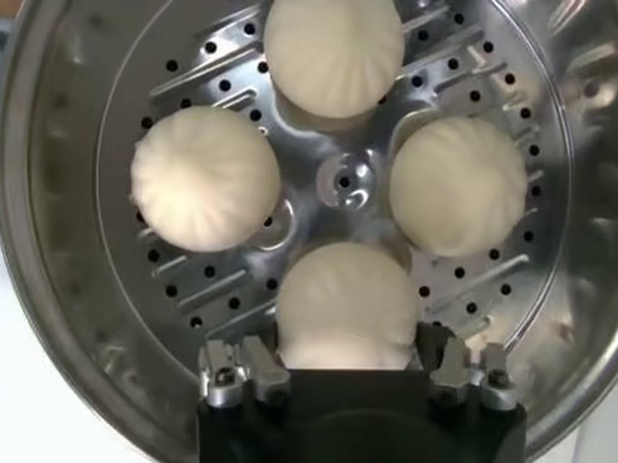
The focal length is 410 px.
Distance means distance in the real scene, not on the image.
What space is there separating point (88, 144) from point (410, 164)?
0.17 m

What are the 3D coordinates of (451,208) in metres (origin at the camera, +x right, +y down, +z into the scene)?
(0.073, -0.012, 0.208)

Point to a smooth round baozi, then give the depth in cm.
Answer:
[344, 306], 22.5 cm

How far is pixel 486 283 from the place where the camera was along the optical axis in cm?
24.7

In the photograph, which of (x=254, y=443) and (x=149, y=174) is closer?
(x=254, y=443)

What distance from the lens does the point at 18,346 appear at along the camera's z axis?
0.39m

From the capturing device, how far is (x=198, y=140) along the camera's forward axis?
0.20 meters

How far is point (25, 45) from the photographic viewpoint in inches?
6.79

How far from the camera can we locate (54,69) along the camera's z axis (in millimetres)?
188

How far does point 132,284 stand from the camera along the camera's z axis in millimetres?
241

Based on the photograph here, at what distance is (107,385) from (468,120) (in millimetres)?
219

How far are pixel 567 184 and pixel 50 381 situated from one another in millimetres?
451

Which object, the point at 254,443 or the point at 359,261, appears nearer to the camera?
the point at 254,443

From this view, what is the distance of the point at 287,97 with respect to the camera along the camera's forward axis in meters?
0.23

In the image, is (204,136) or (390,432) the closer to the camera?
(390,432)

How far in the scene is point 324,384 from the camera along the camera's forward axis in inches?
6.09

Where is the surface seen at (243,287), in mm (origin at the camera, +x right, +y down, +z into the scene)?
(-39, 33, 247)

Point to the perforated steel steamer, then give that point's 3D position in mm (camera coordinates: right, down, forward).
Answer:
[601,189], at (155, -22, 210)

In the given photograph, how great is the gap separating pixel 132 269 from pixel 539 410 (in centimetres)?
22.1
